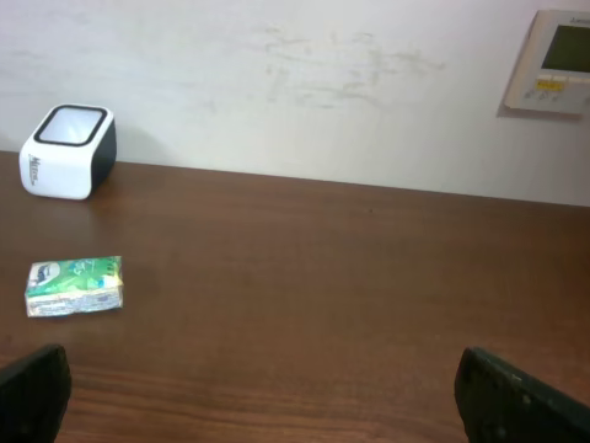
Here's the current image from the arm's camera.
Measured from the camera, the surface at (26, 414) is 75 millimeters away.
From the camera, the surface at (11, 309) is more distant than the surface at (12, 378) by 244 millimeters.
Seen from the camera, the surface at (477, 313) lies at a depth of 404 millimeters.
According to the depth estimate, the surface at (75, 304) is 311 millimeters from the camera.
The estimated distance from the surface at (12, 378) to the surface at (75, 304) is 275 millimeters.
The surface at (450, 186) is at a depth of 666 millimeters.
